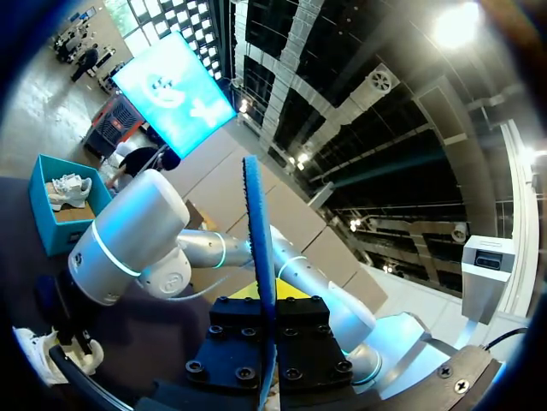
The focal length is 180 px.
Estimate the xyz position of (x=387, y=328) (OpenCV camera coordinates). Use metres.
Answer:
(0.348, 0.357, 0.373)

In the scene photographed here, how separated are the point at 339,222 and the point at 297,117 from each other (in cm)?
580.7

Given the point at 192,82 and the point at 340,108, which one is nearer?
the point at 192,82

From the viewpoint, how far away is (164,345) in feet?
1.31

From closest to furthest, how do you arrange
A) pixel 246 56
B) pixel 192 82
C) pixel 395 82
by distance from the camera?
1. pixel 192 82
2. pixel 395 82
3. pixel 246 56

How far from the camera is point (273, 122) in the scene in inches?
319.31

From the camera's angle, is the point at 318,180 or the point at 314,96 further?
the point at 318,180

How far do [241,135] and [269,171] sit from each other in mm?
8055

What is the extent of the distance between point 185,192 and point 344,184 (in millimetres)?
6789

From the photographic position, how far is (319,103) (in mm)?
5097

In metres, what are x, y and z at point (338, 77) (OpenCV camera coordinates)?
(1.963, -3.870, 3.999)

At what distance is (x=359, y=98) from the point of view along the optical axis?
3.85 meters

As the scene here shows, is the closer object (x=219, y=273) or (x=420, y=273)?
(x=219, y=273)

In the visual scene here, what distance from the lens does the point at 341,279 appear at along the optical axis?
2053mm

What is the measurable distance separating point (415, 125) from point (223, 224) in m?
5.28

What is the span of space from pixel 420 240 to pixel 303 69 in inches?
309.33

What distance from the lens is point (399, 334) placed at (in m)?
0.32

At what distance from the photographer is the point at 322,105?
5.08m

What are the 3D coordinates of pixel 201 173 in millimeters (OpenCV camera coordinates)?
(-956, -490, 2287)

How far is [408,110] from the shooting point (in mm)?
3237

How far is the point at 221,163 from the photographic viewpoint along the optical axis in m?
2.33

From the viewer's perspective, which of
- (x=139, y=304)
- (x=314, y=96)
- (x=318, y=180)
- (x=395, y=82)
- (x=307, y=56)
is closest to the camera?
(x=139, y=304)

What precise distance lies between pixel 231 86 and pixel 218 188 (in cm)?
840.9
